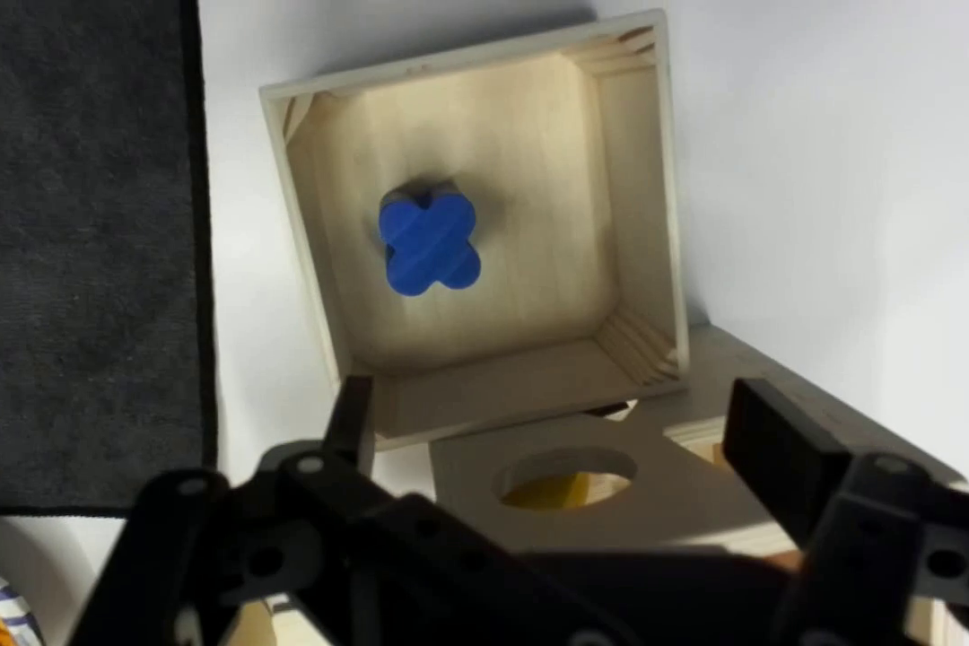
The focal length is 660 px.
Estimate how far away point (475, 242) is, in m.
0.286
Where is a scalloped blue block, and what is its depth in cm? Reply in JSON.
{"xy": [423, 230], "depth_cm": 24.1}
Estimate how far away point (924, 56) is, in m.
0.275
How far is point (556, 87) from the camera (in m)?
0.268
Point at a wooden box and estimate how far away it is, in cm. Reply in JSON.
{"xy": [528, 117], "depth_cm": 27.1}
